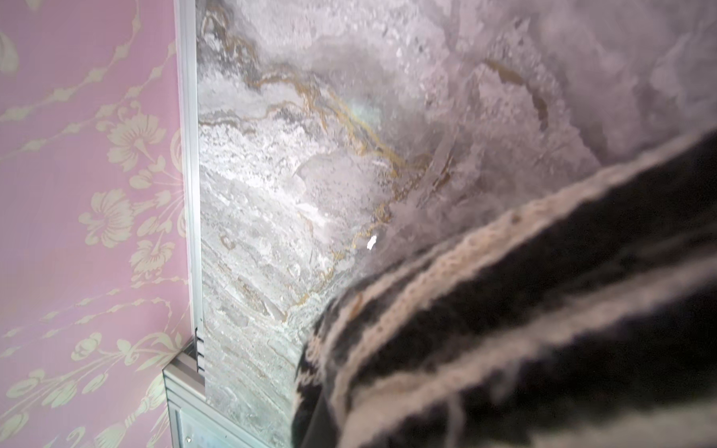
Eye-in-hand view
farther from camera (point (492, 40) vs point (306, 41)): Point (306, 41)
3D dist point (306, 41) to point (105, 159): 18.4 centimetres
point (109, 177) to point (323, 94) straight line: 19.3 centimetres
point (660, 24) depth from viewpoint: 9.3 centimetres
